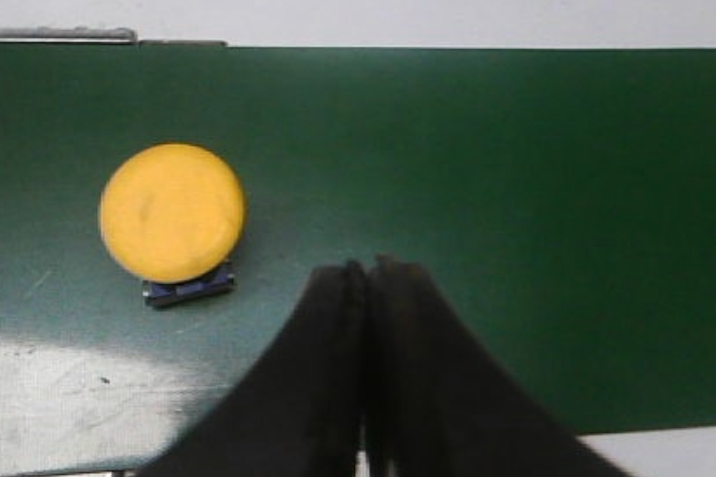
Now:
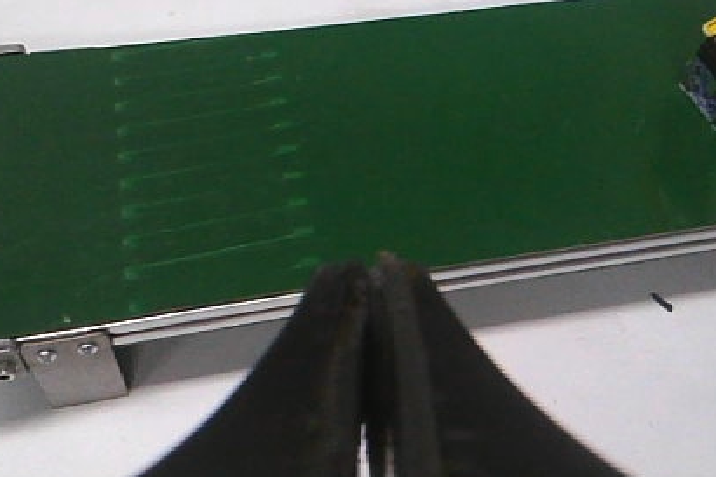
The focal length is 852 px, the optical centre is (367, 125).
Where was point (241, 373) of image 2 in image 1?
hidden
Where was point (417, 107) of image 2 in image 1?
[615, 191]
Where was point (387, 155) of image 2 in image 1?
[570, 260]
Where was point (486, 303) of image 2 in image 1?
hidden
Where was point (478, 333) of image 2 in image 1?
hidden
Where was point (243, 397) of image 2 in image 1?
on the gripper
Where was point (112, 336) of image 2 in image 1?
hidden
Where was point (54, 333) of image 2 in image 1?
hidden
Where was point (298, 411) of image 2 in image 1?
on the gripper
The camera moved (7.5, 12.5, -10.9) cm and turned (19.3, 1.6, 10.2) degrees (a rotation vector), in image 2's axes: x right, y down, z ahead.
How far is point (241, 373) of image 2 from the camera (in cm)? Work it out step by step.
Match in image 1: hidden, so can't triangulate
Depth by eye: about 40.0 cm
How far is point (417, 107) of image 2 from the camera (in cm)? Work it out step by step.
Match in image 1: (615, 191)
Lens distortion: small
Corrected for the turn = (615, 191) rotated by (-19.3, -1.6, -10.2) degrees = (643, 448)
Disparity in y = 448 - 107 = 341 px
Pixels from centre = 448 - 125 = 323 px
Depth = (focal length * move down - pixels from centre * move ahead) / disparity = (852 * 12.5 - 323 * (-10.9)) / 341 = (10650 - (-3520.7)) / 341 = 14170.7 / 341 = 41.6 cm
